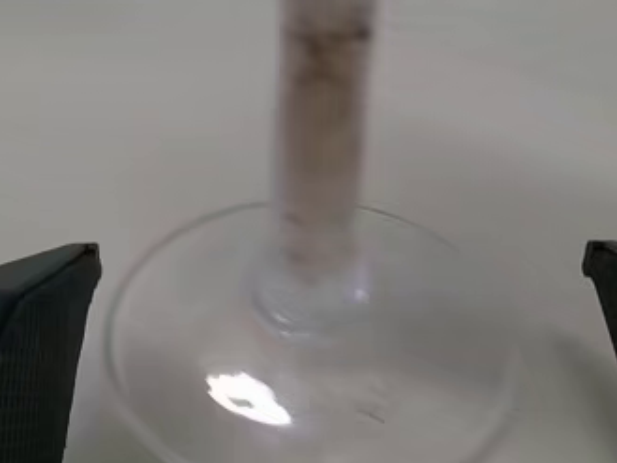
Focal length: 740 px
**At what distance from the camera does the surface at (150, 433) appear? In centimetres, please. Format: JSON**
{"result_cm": 11.2}

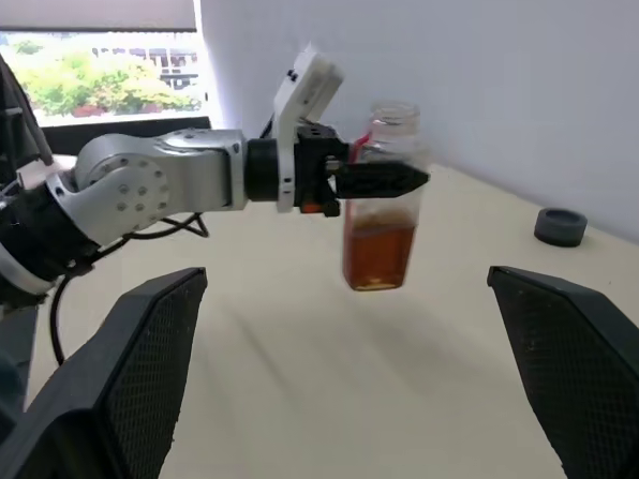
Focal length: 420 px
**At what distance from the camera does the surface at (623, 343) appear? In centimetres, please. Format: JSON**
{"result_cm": 6.6}

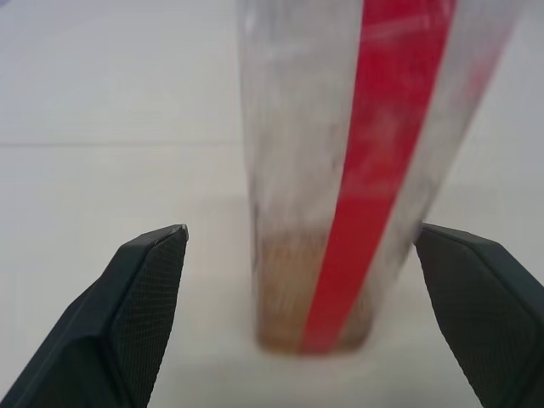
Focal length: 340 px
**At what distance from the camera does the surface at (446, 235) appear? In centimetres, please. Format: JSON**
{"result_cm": 8.4}

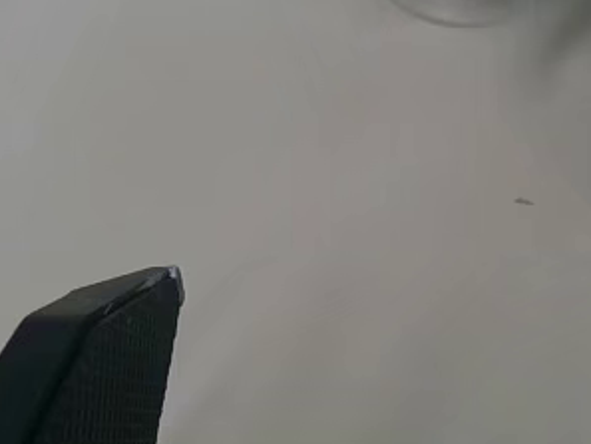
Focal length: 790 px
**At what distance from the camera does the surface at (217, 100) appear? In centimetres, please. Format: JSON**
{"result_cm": 27.0}

